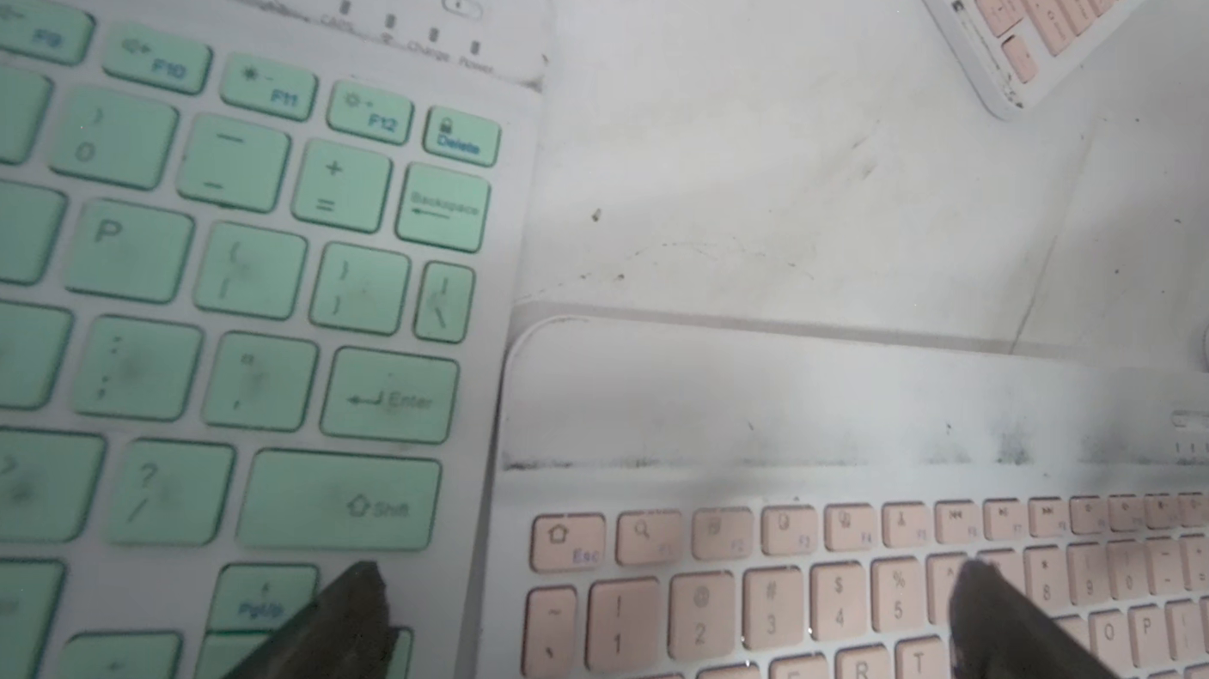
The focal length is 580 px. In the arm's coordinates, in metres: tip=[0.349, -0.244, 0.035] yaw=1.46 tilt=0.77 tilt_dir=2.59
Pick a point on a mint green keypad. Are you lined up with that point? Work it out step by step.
Mint green keypad: pixel (34, 470)
Going straight down, the gripper lands at: (629, 563)
Error right in the picture ≈ -0.093 m
Error up in the picture ≈ 0.020 m
Picture right, in the arm's axes = (cos(yaw), sin(yaw)) = (cos(1.46), sin(1.46)) = (0.111, 0.994)
Picture up, in the arm's axes = (-sin(yaw), cos(yaw)) = (-0.994, 0.111)
Move = error right * picture right + error up * picture up = -0.093 * (0.111, 0.994) + 0.020 * (-0.994, 0.111) = (-0.030, -0.090) m
New position = tip + move = (0.349, -0.244) + (-0.030, -0.090) = (0.319, -0.334) m
Distance to move = sqrt((-0.030)^2 + (-0.090)^2) = 0.095 m
Lined up (within 0.02 m)? 0.095 >= 0.02, so no
